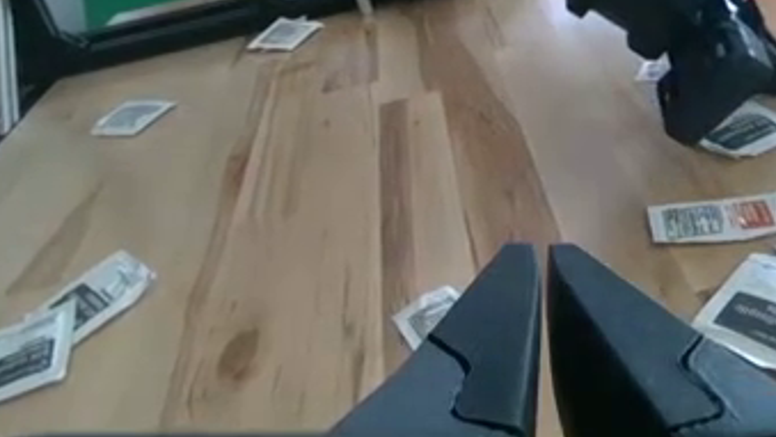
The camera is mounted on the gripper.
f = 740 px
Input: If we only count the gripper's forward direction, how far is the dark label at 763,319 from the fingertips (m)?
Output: approximately 0.147 meters
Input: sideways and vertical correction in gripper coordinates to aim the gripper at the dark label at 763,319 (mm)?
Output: 97 millimeters to the right, 106 millimeters down
